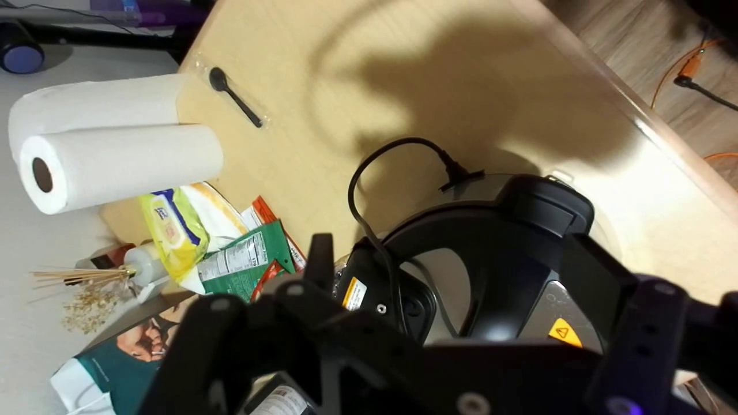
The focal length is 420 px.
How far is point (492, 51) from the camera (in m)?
0.56
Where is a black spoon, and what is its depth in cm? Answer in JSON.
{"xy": [236, 97], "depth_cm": 73.7}
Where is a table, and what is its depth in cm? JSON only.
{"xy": [435, 92], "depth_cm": 60.4}
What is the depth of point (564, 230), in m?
0.35
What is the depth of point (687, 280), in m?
0.53
